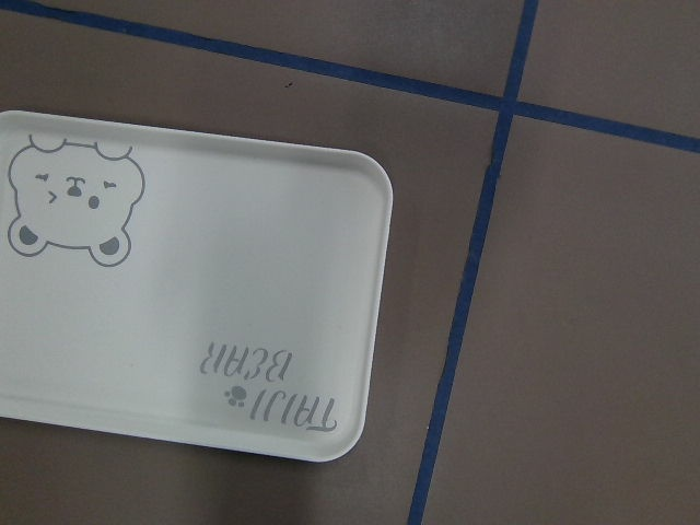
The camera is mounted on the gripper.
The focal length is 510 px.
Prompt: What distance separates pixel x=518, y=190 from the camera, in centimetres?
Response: 36.7 cm from the camera.

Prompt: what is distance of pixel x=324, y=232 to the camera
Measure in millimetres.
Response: Approximately 368 mm.

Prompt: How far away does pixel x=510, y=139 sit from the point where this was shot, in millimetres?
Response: Pixel x=510, y=139 sits about 367 mm away.

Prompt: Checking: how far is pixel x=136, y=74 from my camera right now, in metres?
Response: Depth: 0.373 m.

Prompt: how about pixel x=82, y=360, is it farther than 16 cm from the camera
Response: yes

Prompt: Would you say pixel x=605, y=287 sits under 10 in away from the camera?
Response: no

